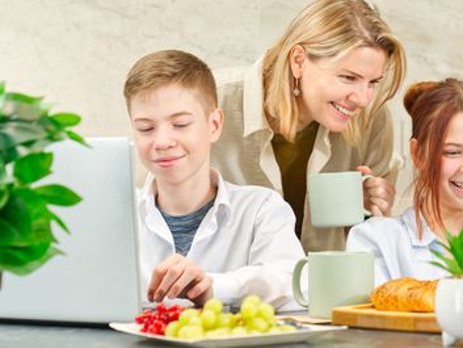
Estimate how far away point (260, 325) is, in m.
1.84
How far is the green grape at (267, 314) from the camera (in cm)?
185.5
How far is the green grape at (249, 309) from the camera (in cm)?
185.0
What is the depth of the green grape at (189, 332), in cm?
182.5
